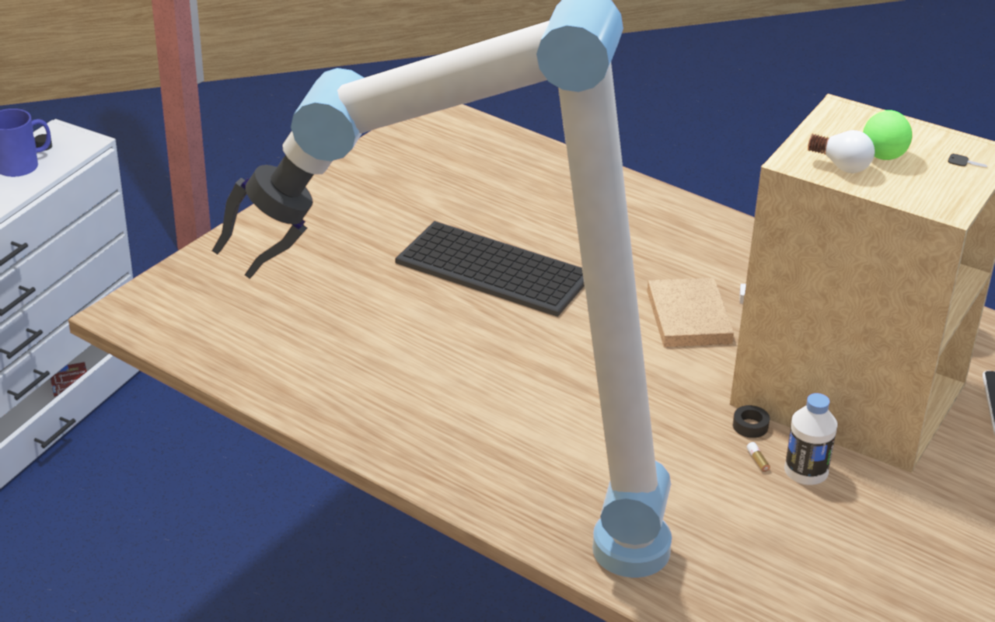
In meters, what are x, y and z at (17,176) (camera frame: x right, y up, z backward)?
(-1.013, 0.283, -3.595)

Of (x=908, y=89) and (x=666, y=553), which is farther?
(x=908, y=89)

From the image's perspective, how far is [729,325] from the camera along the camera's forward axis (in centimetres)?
266.6

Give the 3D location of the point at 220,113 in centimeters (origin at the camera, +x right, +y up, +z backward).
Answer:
(-80.7, 57.6, -496.4)

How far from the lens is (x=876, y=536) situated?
232.3 centimetres

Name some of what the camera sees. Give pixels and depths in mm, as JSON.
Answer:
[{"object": "bottle", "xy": [811, 442], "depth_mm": 2359}]

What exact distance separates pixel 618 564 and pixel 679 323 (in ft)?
1.798

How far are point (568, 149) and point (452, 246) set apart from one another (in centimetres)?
92.6

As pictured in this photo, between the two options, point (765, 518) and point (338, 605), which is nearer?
point (765, 518)

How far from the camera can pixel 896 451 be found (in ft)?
7.955

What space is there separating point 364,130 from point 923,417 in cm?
90.3

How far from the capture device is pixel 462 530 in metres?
2.318

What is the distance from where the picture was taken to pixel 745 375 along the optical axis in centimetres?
249.8

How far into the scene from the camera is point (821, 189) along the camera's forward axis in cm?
226.7

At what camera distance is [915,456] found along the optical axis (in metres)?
2.412

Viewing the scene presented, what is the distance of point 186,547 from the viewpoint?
11.554 feet

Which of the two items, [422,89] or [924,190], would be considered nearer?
[422,89]

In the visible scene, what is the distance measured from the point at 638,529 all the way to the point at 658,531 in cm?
2.6
